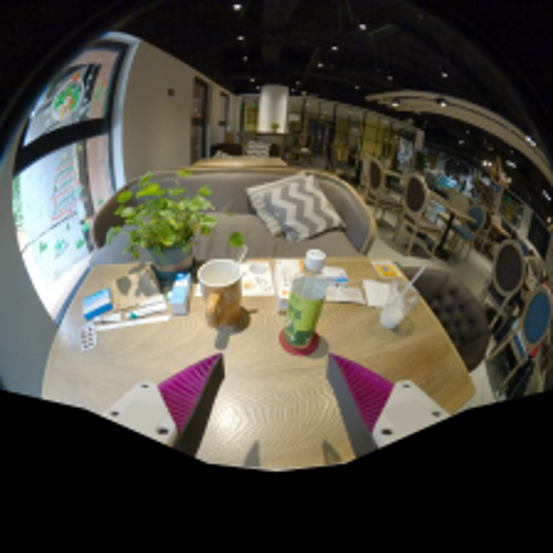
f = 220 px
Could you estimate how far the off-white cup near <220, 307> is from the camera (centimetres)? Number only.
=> 41.6
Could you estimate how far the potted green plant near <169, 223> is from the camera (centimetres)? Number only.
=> 45.2
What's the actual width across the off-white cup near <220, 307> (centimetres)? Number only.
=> 7.4
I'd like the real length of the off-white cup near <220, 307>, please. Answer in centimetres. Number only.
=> 14.7
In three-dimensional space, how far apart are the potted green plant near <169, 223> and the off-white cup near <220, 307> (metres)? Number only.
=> 0.237
